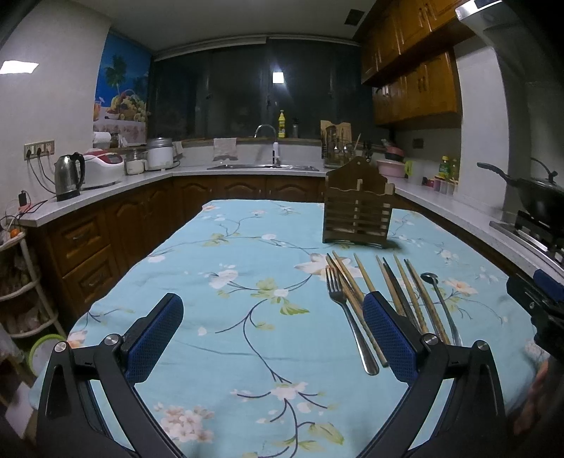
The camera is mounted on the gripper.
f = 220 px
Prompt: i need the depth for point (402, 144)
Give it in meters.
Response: 1.706

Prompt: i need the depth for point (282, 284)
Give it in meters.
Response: 0.303

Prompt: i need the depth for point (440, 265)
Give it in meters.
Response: 0.337

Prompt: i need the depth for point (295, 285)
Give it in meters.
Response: 0.302

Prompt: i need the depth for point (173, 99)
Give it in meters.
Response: 1.885

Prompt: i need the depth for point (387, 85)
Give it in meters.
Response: 1.327

